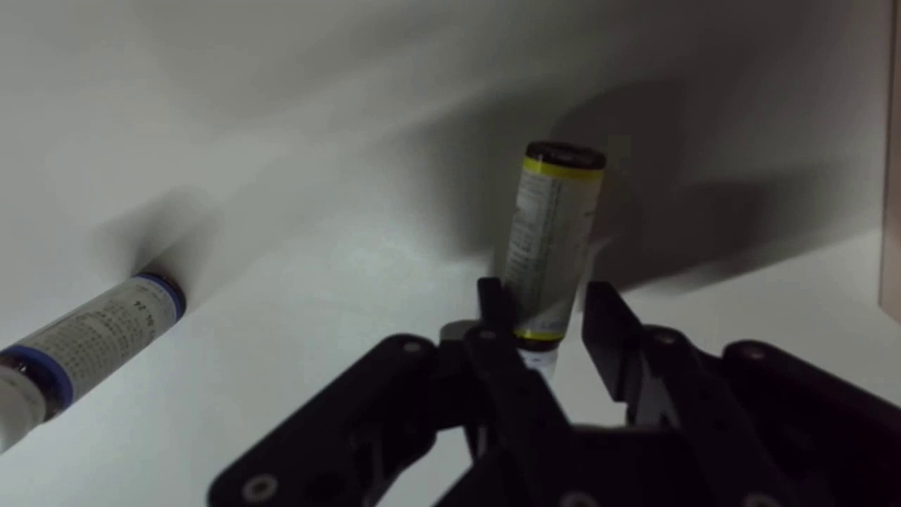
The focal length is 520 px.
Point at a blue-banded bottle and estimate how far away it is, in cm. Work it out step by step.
Position in the image: (99, 334)
Endpoints: (55, 320), (99, 384)
Size in pixels = √((99 - 55)² + (384 - 320)²) = 78 px
Physical size ≈ 2.4 cm
Distance from the camera = focal length · physical size / size in pixels = 520 · 2.4 / 78 = 16.0 cm
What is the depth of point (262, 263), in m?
0.190
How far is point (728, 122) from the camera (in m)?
0.158
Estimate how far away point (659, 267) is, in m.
0.177
